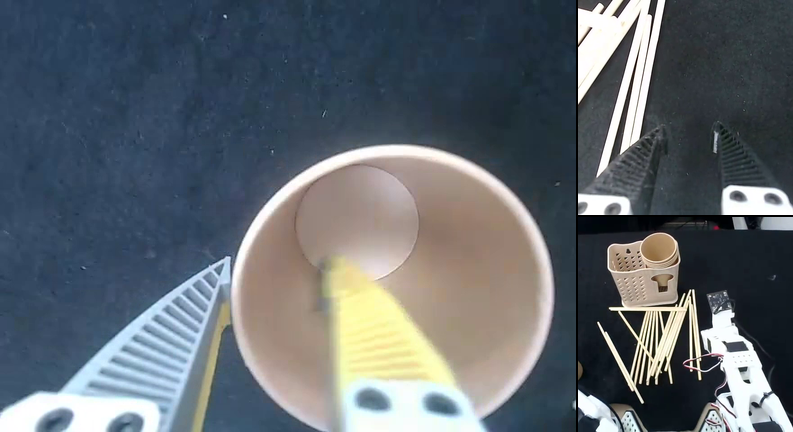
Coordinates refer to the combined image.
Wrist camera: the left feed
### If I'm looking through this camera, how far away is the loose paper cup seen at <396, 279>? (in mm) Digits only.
161

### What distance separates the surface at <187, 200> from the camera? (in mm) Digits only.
188

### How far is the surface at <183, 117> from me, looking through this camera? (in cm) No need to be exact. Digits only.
18

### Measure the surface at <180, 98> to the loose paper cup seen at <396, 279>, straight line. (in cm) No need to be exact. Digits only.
12

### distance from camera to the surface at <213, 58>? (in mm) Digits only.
174

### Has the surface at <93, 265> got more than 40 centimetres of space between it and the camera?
No.

